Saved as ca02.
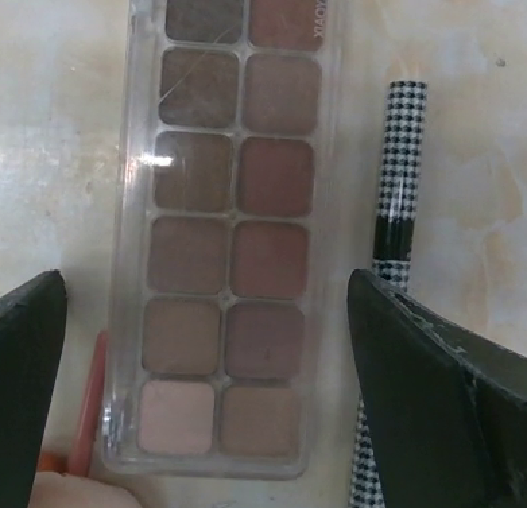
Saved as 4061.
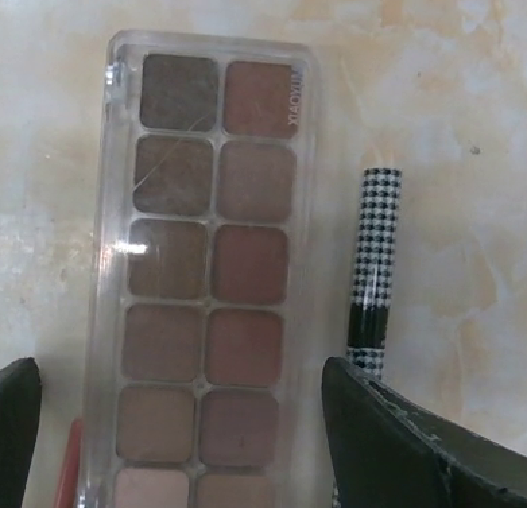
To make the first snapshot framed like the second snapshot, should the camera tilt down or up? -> Up.
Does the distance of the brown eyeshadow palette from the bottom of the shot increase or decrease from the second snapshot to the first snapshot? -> Increase.
